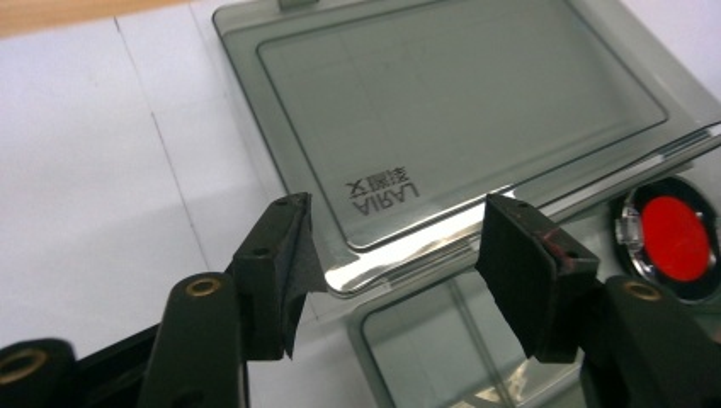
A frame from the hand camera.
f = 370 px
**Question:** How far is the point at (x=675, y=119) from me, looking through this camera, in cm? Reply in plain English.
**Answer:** Somewhere near 20.8 centimetres.

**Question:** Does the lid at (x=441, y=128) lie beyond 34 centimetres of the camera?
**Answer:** No.

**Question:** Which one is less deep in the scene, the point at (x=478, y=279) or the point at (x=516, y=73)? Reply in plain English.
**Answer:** The point at (x=478, y=279).

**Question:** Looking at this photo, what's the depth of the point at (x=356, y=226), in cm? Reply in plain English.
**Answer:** Somewhere near 15.5 centimetres.

